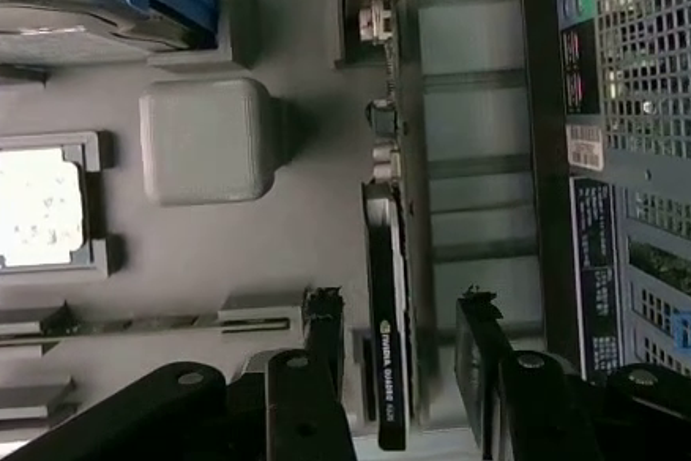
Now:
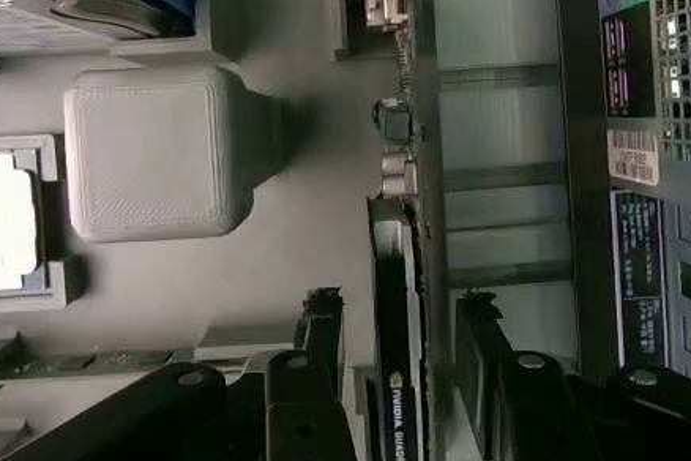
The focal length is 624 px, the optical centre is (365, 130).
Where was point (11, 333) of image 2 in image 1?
[59, 302]
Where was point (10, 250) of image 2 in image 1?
[60, 230]
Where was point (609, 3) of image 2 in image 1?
[566, 18]
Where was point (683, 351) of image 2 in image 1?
[632, 312]
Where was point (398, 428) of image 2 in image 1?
[387, 366]
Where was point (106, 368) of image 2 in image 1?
[143, 329]
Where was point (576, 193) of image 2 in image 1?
[540, 179]
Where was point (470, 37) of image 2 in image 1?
[450, 46]
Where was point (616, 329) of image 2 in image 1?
[575, 294]
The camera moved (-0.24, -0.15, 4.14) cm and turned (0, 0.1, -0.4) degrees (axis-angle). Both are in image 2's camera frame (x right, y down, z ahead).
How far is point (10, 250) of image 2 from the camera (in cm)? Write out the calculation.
Same point in image 1: (60, 230)
Lens distortion: small
Corrected for the turn = (60, 230) rotated by (0, -0.1, 0.4) degrees = (58, 228)
Disparity in x = 58 - 10 = 48 px
Pixels from centre = 58 - 365 = -307 px
Depth = (focal length * move right - pixels from centre * move ahead) / disparity = (624 * (-0.24) - (-307) * 4.14) / 48 = (-149.76 - (-1270.98)) / 48 = 1121.22 / 48 = 23.4 cm
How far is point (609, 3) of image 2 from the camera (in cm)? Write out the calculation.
Same point in image 1: (566, 18)
Lens distortion: small
Corrected for the turn = (566, 18) rotated by (0, -0.1, 0.4) degrees = (566, 19)
Disparity in x = 566 - 609 = -43 px
Pixels from centre = 566 - 365 = 201 px
Depth = (focal length * move right - pixels from centre * move ahead) / disparity = (624 * (-0.24) - 201 * 4.14) / (-43) = (-149.76 - 832.14) / (-43) = -981.9 / (-43) = 22.8 cm
